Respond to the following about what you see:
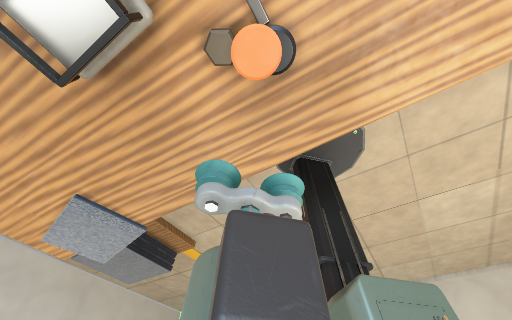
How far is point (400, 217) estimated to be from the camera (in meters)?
2.09

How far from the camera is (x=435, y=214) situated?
2.05m

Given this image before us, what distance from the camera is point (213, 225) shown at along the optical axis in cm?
222.9

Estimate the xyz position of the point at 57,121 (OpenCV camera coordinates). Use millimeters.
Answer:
(-574, -111, 606)

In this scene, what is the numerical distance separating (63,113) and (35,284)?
10.893 feet

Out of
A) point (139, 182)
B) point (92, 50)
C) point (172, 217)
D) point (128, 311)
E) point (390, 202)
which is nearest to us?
point (92, 50)

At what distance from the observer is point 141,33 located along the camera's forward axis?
46.5cm

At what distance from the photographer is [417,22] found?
0.44 meters

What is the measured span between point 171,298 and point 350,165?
377.5 cm

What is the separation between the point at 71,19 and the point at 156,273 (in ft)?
8.13

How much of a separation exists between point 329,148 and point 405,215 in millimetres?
1429

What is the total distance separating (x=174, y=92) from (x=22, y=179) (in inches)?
27.81

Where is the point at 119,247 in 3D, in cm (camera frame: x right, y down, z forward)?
(-65.1, 41.7, 100.0)

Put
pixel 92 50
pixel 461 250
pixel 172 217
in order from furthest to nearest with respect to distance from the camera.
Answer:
pixel 461 250 → pixel 172 217 → pixel 92 50

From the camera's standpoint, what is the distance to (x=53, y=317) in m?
2.56

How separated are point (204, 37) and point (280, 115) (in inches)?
10.32

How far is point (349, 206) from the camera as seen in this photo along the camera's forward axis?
2.00 metres

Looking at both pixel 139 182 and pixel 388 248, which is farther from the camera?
pixel 388 248

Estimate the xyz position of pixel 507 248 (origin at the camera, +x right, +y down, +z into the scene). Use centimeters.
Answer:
(287.4, 101.1, 239.6)

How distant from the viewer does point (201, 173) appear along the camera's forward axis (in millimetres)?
144

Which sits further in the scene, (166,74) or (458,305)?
(458,305)

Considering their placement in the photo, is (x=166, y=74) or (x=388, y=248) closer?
(x=166, y=74)

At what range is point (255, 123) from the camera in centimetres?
59.8
